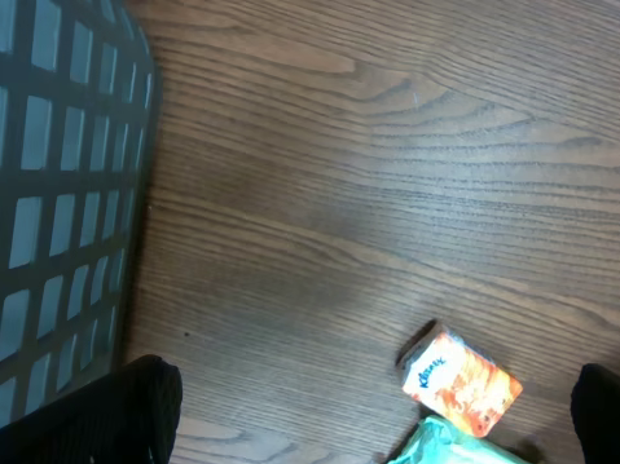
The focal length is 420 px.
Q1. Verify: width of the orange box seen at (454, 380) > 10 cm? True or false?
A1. False

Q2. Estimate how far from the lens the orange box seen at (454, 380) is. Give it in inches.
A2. About 12 in

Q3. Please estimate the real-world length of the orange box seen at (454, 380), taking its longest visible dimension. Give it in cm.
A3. About 8 cm

